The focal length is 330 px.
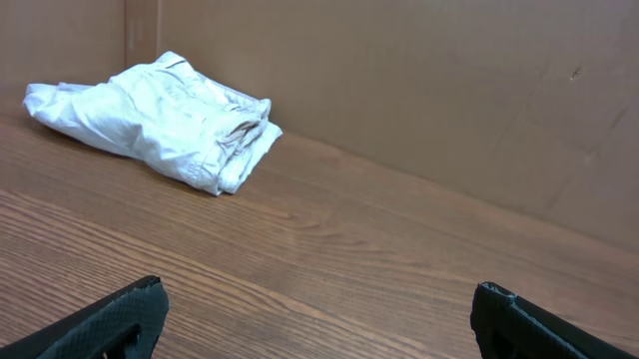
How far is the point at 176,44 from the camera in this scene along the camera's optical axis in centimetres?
63.7

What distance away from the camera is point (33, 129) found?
0.417 meters

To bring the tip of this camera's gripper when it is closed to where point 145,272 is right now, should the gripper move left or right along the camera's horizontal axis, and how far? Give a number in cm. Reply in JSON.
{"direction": "left", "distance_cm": 15.3}

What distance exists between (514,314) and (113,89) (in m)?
0.509

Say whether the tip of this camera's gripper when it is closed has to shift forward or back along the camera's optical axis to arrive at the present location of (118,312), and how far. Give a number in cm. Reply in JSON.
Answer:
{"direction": "back", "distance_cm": 2.1}

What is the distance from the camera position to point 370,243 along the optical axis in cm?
40.7

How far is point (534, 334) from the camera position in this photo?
2.73 inches

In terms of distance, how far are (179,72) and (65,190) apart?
0.300 metres

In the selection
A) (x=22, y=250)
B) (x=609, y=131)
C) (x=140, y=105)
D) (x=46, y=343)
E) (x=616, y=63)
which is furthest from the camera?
(x=609, y=131)

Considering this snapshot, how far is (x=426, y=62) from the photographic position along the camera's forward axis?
0.537m

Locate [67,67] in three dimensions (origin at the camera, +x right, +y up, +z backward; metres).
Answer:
(-0.452, 0.202, -0.571)

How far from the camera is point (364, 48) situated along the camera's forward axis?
54.9 centimetres

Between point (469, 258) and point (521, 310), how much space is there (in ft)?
1.316

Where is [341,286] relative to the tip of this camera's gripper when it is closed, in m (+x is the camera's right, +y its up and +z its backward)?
(0.023, -0.075, -0.237)

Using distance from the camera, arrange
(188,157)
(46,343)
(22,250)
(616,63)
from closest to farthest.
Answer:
(46,343) → (22,250) → (188,157) → (616,63)

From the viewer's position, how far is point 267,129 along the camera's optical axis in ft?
1.898

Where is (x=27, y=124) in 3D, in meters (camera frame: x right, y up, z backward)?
(-0.388, 0.075, -0.425)

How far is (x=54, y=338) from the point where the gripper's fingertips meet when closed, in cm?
6.0

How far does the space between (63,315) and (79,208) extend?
0.420ft

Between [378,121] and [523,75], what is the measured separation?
24.1 centimetres

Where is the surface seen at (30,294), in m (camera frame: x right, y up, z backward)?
(-0.217, -0.085, -0.240)

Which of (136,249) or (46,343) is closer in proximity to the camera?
(46,343)

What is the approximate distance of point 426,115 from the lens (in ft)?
1.882

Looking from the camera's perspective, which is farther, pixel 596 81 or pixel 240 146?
pixel 596 81

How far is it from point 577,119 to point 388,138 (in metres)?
0.306

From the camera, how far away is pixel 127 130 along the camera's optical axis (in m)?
0.393

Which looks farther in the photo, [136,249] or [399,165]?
[399,165]
